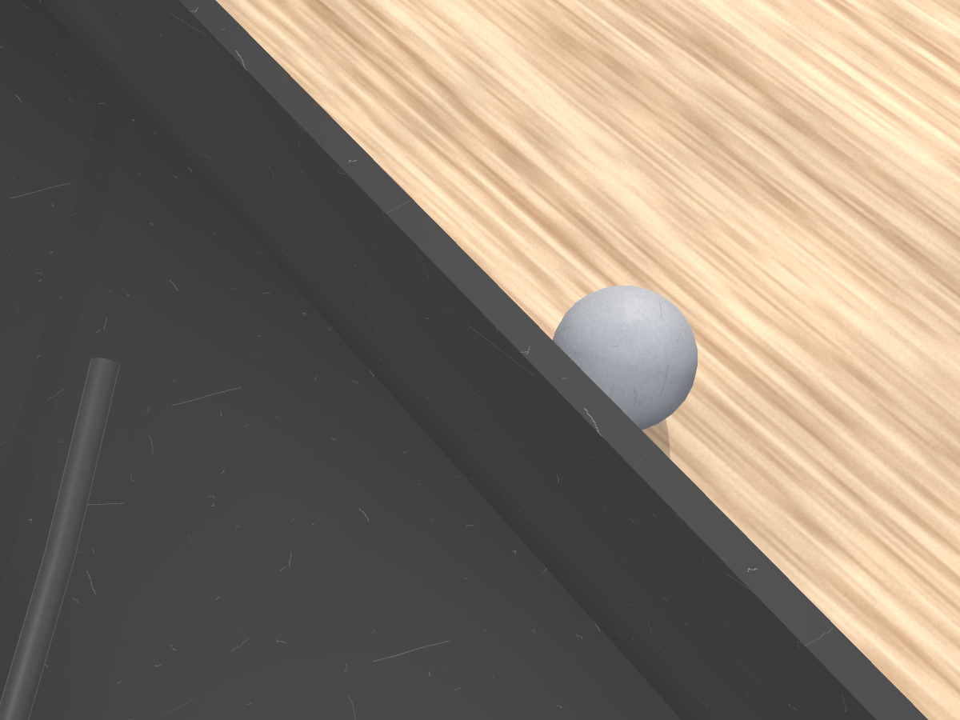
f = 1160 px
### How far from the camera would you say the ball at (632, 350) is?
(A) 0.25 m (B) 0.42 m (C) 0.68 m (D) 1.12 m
A

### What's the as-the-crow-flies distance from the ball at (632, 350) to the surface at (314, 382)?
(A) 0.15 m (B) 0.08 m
B

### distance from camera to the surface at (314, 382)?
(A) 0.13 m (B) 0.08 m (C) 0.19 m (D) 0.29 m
D

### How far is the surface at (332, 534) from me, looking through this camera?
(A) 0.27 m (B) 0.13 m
A

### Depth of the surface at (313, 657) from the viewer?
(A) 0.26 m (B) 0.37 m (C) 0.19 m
A

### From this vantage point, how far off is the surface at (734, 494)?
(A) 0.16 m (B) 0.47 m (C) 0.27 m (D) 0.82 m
C

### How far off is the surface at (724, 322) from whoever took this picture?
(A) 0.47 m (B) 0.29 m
B

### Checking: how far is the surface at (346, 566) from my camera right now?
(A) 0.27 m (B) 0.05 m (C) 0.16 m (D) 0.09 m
A

